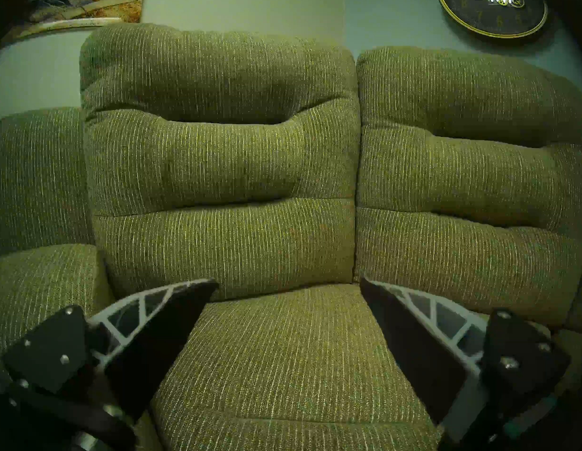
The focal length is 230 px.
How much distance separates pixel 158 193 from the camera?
0.456 metres

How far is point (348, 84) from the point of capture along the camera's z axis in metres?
0.567

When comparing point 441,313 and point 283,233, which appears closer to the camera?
point 441,313

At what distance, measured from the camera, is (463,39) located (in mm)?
786

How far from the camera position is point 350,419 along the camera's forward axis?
243mm

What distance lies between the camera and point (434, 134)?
0.544 m

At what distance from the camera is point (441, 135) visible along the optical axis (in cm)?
54.0

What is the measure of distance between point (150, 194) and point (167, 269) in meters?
0.158

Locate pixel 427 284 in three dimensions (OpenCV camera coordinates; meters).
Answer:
(0.312, 0.135, 0.505)

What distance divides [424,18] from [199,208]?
134.0 centimetres

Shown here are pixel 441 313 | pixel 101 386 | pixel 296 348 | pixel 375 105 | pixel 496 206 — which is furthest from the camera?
pixel 375 105

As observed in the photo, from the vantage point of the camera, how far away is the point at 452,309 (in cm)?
7.4

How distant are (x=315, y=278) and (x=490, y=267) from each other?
0.394 meters

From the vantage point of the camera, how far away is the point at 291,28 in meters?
1.022

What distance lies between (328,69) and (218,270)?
21.67 inches

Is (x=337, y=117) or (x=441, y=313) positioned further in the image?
(x=337, y=117)

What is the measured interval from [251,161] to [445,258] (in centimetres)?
48.0

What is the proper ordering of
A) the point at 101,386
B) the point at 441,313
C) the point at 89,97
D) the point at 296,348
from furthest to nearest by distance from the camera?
the point at 89,97 > the point at 296,348 > the point at 441,313 > the point at 101,386

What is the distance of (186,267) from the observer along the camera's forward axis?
456mm

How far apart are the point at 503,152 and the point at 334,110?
1.355ft

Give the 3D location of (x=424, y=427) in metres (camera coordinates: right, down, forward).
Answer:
(0.159, 0.241, 0.222)

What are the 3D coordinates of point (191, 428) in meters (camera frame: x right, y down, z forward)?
(-0.112, 0.232, 0.221)

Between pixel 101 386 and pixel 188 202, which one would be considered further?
pixel 188 202
